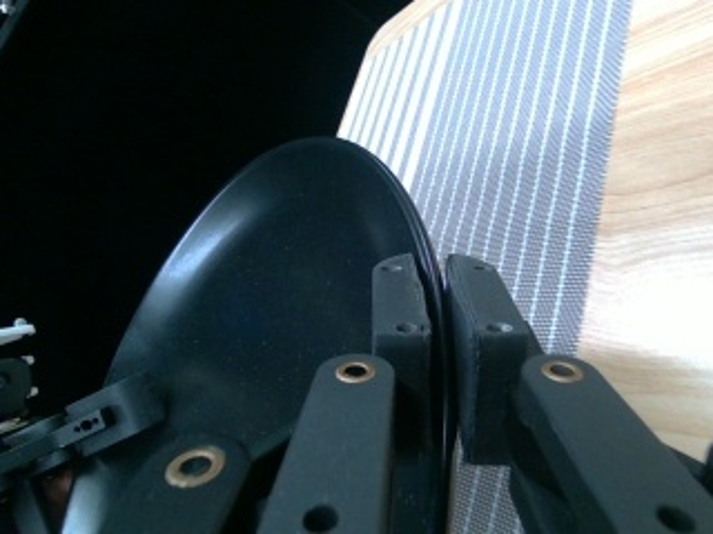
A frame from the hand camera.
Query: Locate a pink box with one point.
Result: can't see any pink box
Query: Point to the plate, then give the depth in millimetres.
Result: (257, 292), 206 millimetres
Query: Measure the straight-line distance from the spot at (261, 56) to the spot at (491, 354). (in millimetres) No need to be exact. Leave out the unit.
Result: 1170
